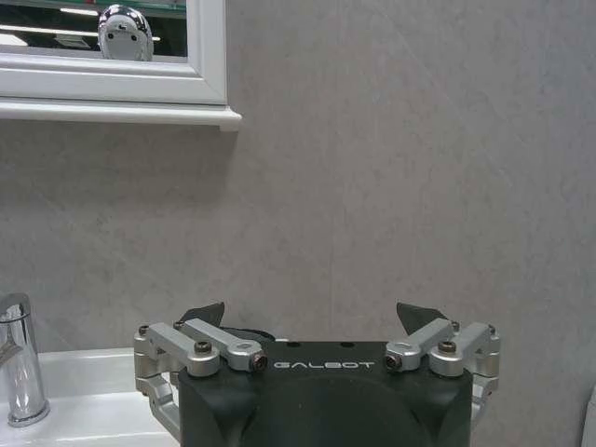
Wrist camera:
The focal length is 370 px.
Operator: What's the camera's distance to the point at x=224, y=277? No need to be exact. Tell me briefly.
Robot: The depth is 63 cm.
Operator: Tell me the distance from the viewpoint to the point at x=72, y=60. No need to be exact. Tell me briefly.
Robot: Approximately 45 cm.
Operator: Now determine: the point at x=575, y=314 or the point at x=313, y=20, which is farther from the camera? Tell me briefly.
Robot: The point at x=575, y=314 sits farther back.
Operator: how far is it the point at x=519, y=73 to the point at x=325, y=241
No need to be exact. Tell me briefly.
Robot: About 46 cm apart.
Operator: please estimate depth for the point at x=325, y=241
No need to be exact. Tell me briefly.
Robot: Depth: 65 cm.
